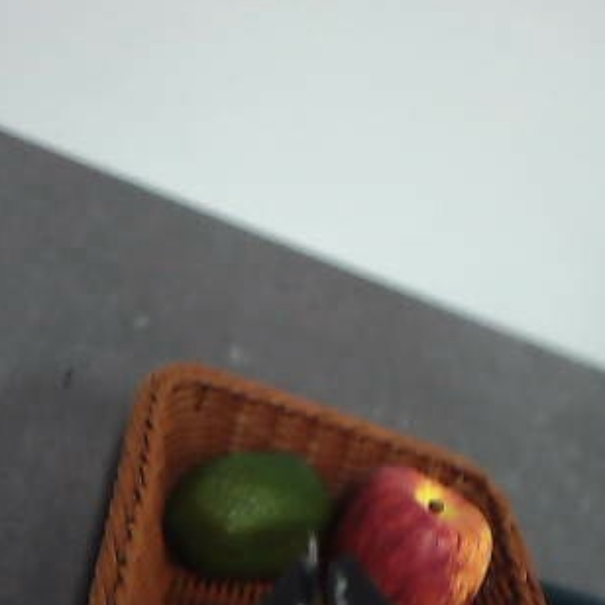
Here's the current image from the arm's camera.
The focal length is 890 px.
the green fruit, width
Give it in inches. Tell me briefly.
The green fruit: about 2.8 inches.
depth from camera for the green fruit
Give it in inches. Answer in a sentence.
Its depth is about 14.7 inches.
